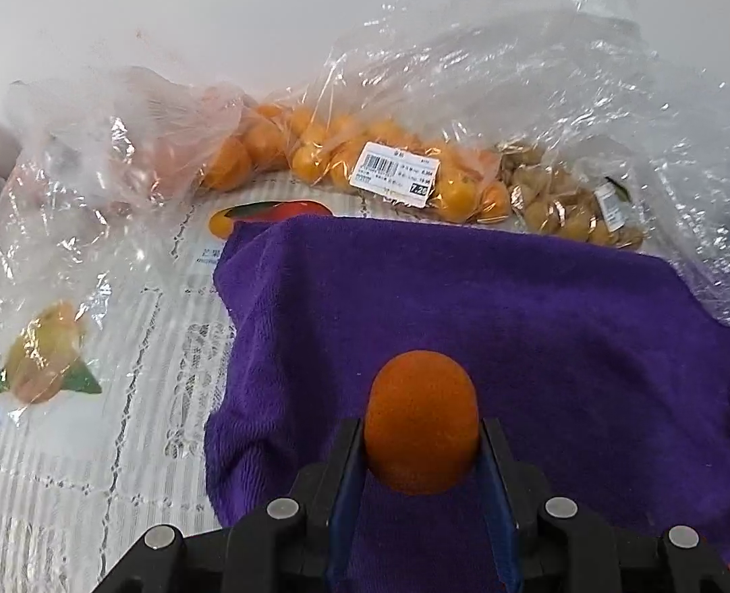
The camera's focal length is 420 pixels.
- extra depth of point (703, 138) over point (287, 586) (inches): 6
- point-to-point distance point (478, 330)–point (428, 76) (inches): 8
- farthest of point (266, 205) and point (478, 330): point (266, 205)
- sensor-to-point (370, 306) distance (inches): 9
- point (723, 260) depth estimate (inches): 9
